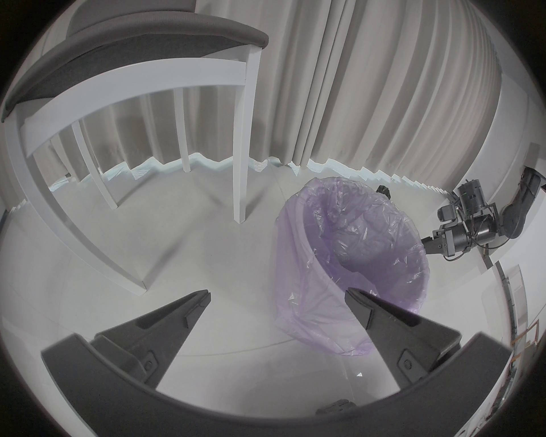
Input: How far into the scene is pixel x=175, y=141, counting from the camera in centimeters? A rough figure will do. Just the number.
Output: 52
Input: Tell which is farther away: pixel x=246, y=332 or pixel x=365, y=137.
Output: pixel x=365, y=137
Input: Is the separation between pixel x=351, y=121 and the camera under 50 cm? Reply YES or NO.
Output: NO.
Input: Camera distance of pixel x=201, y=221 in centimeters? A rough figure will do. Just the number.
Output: 42
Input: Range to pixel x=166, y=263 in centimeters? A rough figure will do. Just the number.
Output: 32
